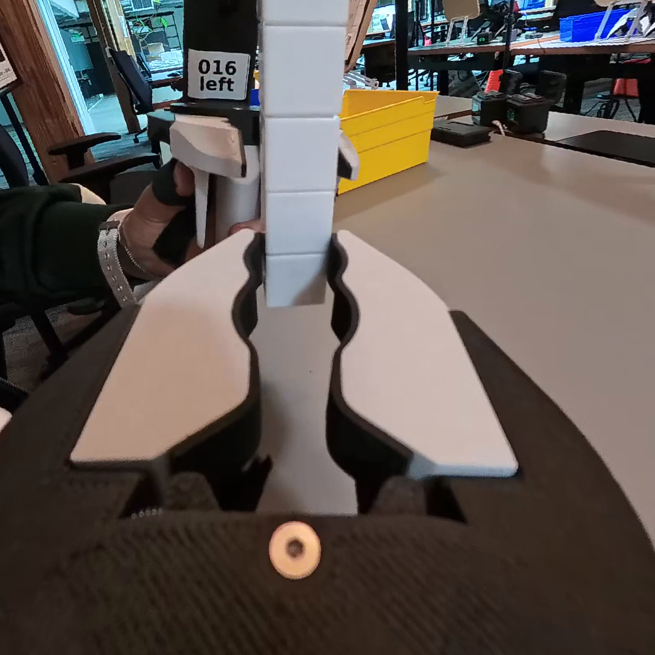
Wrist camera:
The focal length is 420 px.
> What's the depth of the point at <573, 5> in this frame? I need it in cm. No need to be exact.
~281 centimetres
> From where this photo was taken, how far away is the point at <590, 196>? I need it in cm. No need to be exact.
~48 centimetres
> Estimate the distance that separates the point at <590, 196> and the point at <566, 131>. I need it in cm. No need to be exact.
~30 centimetres
> When you look at this picture and think about how far things are from the camera, which would you say is nearer, the point at <566, 131> or the point at <401, 368>?
the point at <401, 368>
